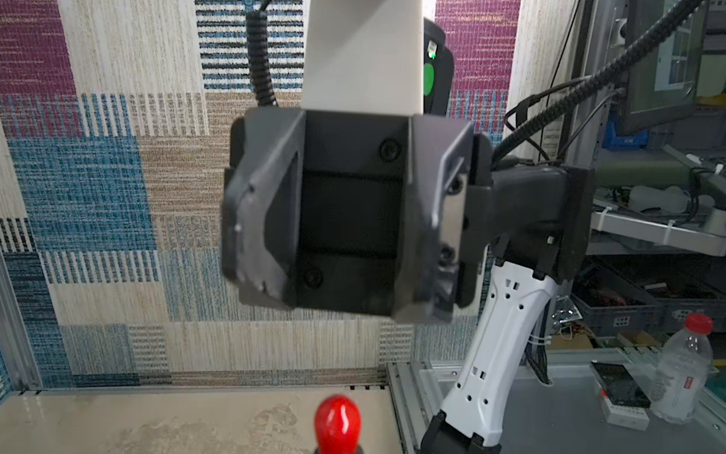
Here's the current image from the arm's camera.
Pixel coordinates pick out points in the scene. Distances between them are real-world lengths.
[request] distance from the spot at pixel (682, 352) to the spot at pixel (407, 420)? No need to be exact.
[reply] 45 centimeters.
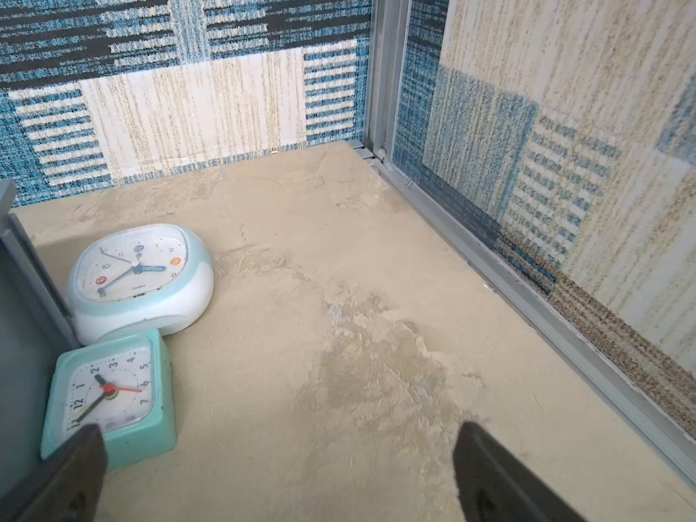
[request] distance from the spot at pixel (663, 405) to the spot at pixel (467, 36)? No need to be exact.
[reply] 30 centimeters.
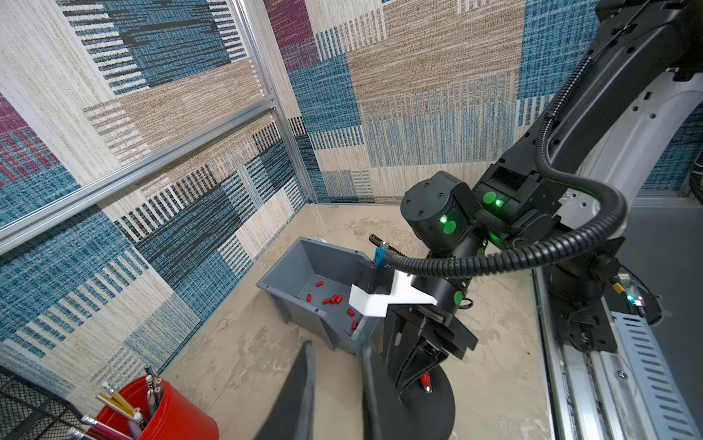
[request] distance from the spot at pixel (312, 417) to the spot at pixel (84, 222)? No need to be exact.
[reply] 61 centimeters.
